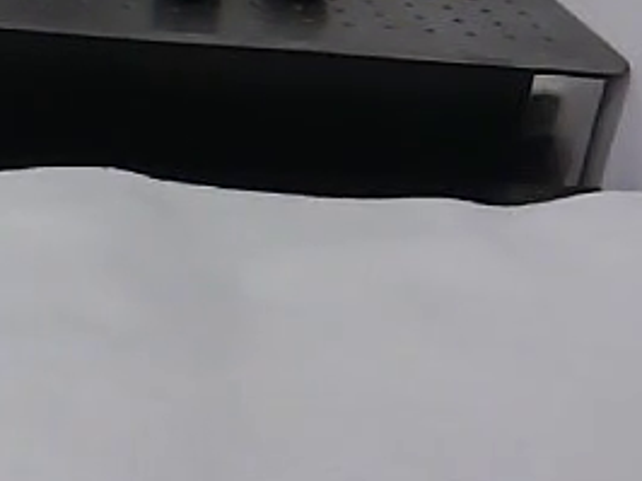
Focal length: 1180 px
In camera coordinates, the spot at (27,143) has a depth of 0.637 metres.
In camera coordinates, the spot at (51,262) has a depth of 0.498 metres.
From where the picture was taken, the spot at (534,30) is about 0.710 metres away.
